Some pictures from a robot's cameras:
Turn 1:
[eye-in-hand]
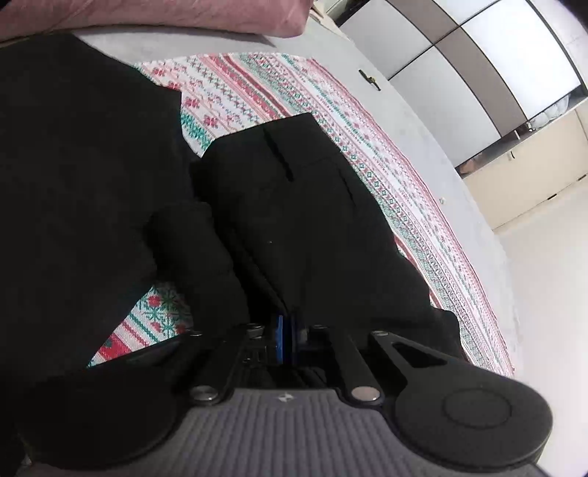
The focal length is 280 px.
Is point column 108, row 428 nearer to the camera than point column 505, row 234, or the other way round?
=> Point column 108, row 428.
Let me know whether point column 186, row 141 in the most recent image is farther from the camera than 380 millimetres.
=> No.
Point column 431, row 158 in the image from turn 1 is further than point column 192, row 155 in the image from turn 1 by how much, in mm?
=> Approximately 601 millimetres.
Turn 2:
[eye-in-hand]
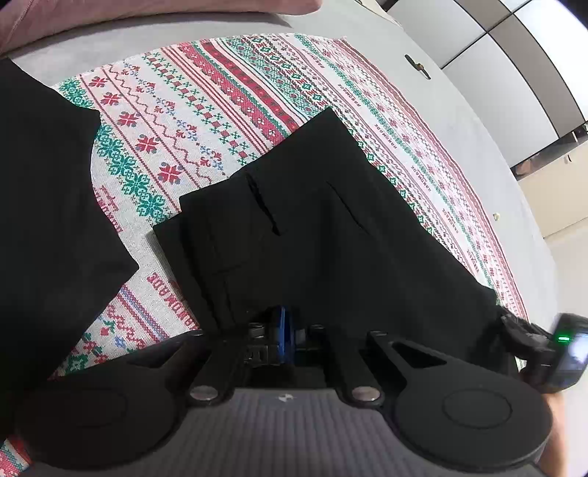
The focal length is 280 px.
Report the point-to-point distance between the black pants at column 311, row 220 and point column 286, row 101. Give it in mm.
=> Approximately 131 millimetres.
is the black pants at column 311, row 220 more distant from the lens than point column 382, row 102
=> No.
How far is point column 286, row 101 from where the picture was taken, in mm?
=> Approximately 231 millimetres.
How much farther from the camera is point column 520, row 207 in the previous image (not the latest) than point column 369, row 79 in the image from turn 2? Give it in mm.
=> 1487 millimetres.
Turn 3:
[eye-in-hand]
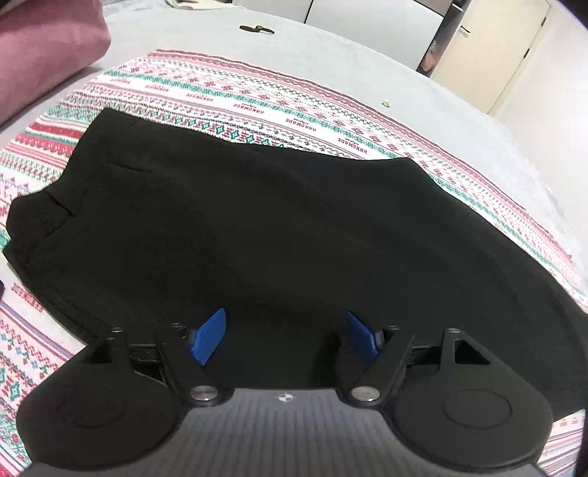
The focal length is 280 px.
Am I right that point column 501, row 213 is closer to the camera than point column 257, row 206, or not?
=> No.
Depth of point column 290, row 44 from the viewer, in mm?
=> Approximately 550 millimetres.
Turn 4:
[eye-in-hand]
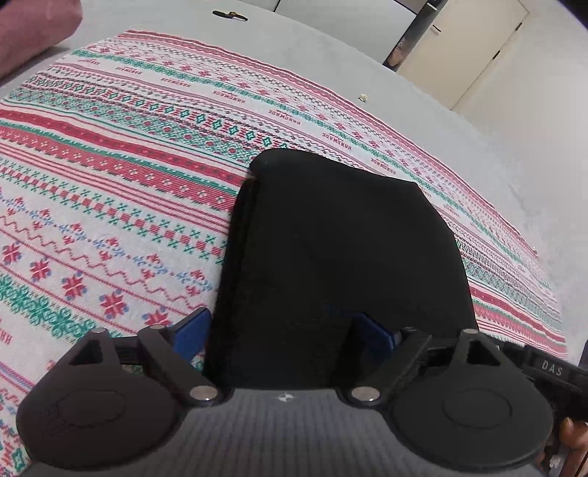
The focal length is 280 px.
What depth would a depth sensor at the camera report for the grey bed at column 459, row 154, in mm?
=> Approximately 595 millimetres.
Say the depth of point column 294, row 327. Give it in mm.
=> Approximately 150 millimetres.
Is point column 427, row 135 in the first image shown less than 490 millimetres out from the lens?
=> No.
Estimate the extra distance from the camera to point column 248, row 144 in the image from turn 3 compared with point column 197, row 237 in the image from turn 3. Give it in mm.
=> Approximately 70 millimetres.
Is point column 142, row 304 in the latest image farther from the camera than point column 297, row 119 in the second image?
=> No.
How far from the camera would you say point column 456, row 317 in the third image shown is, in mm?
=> Approximately 187 millimetres.
